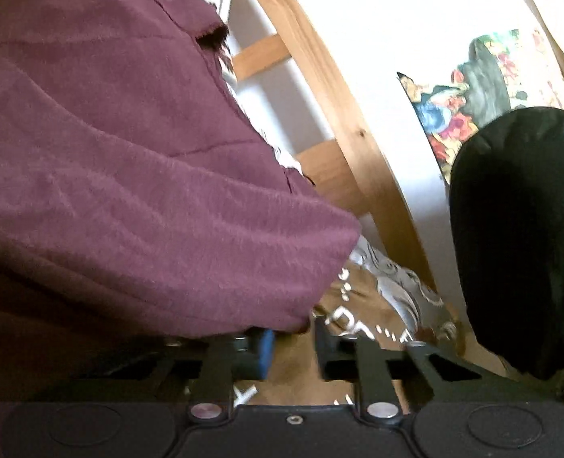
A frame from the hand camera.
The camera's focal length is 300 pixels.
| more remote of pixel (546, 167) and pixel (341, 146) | pixel (341, 146) |
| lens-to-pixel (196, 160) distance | 18.9 cm |
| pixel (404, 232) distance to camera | 40.5 cm |
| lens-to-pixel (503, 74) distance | 36.1 cm |
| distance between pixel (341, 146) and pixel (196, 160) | 25.7 cm |
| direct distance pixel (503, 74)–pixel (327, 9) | 32.1 cm |
